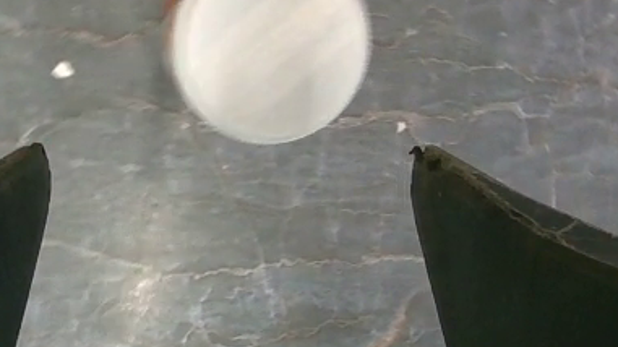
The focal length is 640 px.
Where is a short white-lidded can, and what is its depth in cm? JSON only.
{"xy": [266, 23], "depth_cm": 20.2}
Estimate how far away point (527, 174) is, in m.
0.322
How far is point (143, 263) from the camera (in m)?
0.288
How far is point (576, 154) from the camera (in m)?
0.326
